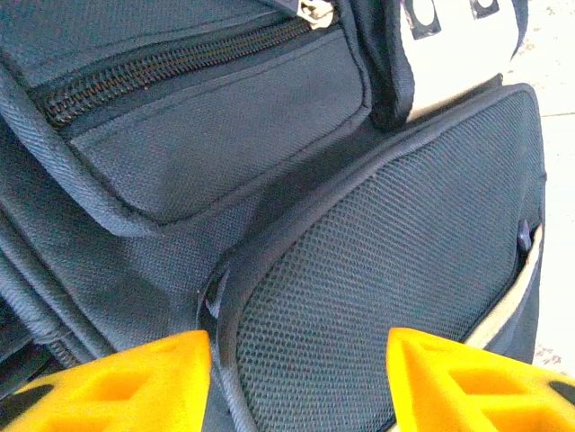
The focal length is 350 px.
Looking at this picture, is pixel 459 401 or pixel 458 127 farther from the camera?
pixel 458 127

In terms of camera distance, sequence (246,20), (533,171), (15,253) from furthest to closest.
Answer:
(533,171) → (246,20) → (15,253)

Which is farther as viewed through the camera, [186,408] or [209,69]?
[209,69]

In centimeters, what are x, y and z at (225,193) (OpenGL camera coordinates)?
(-2.1, 0.7, -11.2)

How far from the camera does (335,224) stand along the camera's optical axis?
0.396ft

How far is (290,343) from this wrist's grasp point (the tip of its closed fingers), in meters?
0.020

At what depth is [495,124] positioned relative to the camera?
0.600ft

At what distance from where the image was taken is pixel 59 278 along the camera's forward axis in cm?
9.6

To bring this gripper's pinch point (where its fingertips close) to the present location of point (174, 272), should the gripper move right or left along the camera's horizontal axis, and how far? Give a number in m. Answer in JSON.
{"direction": "left", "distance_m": 0.039}

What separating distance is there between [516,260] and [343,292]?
0.464 ft

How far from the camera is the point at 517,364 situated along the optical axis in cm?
6.9

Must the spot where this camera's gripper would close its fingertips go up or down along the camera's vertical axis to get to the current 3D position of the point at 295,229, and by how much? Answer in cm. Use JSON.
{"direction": "up", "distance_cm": 3.1}

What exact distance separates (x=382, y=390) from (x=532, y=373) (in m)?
0.086

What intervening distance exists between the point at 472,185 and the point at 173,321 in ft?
0.486

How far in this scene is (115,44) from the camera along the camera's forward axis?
3.65 inches

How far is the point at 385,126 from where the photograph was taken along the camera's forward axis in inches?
6.39

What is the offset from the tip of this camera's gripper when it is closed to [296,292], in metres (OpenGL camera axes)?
(0.000, 0.011, -0.020)

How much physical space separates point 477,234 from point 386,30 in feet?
0.353

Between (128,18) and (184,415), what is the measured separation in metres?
0.101

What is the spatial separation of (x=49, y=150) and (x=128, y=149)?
17mm

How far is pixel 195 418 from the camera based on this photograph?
82 millimetres

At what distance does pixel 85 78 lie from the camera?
8.8 cm

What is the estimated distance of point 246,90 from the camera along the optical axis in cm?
11.7

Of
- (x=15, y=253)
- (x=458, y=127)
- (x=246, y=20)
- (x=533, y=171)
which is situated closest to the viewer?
(x=15, y=253)

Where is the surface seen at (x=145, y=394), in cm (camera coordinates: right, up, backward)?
(-2.6, -3.1, -6.1)

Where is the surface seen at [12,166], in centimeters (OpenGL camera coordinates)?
(-7.0, 1.3, -8.8)

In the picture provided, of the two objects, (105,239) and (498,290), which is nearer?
(105,239)
